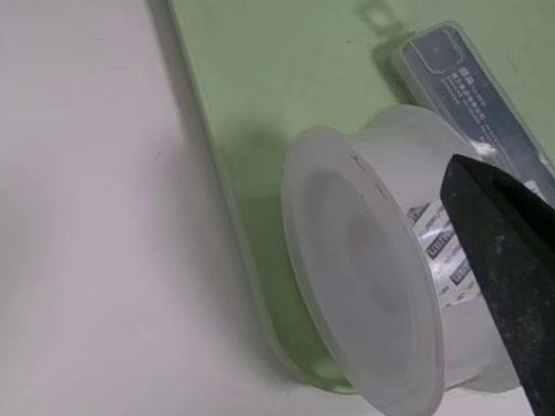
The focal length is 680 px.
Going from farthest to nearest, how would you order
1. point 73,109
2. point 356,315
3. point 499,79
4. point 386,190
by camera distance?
point 499,79 → point 73,109 → point 356,315 → point 386,190

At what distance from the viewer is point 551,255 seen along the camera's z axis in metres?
0.103

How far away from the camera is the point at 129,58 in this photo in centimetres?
29.8

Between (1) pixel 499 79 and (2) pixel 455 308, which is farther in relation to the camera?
(1) pixel 499 79

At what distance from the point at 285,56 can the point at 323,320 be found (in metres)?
0.122

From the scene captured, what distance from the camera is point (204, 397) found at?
27.6cm

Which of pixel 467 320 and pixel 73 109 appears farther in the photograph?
pixel 73 109

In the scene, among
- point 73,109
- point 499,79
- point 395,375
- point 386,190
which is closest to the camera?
point 386,190

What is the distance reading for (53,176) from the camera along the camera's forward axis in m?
0.277

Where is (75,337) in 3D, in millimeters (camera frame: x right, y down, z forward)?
(-82, 53, 265)

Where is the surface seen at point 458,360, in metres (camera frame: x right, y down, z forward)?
(0.052, 0.045, 0.215)

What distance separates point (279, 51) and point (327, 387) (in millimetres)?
151

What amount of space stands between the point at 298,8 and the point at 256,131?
67mm

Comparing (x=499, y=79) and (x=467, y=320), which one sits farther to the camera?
(x=499, y=79)

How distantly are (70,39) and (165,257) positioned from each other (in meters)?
0.108

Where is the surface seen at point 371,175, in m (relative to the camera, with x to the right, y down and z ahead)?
(0.027, -0.010, 0.210)

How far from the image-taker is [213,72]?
307 mm

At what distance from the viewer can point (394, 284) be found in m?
0.242

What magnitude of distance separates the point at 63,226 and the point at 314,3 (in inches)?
6.31

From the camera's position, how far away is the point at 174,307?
0.280 metres

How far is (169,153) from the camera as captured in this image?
11.56 inches

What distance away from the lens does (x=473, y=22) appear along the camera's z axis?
35.1 cm

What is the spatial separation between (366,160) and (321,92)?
0.372 ft
